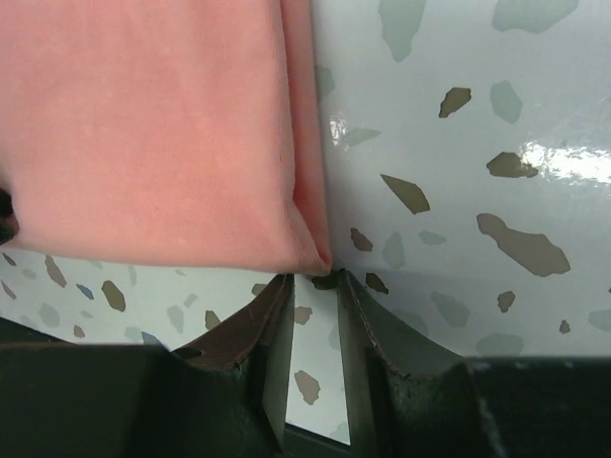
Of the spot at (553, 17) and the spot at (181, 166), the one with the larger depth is the spot at (181, 166).
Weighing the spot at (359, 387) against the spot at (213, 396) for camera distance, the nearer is the spot at (213, 396).
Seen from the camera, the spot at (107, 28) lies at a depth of 13 cm.
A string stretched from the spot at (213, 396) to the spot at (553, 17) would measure 11 cm.
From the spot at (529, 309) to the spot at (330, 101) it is 9 cm.
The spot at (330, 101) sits 12 cm from the camera.
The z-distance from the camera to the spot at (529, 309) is 13 cm.
